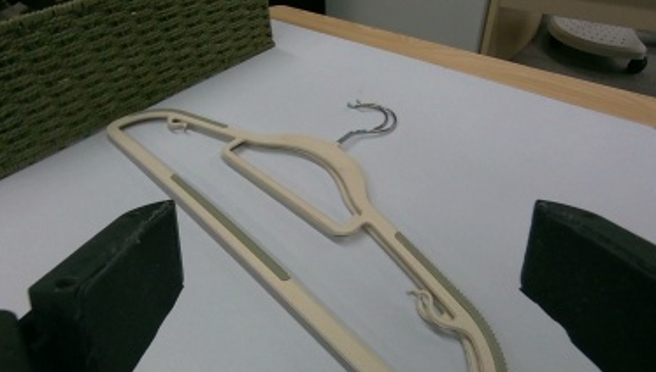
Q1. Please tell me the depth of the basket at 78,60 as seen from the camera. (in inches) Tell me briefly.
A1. 14 inches.

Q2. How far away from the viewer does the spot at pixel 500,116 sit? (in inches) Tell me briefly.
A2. The camera is 14 inches from the spot at pixel 500,116.

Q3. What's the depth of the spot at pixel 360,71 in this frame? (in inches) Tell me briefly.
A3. Roughly 18 inches.

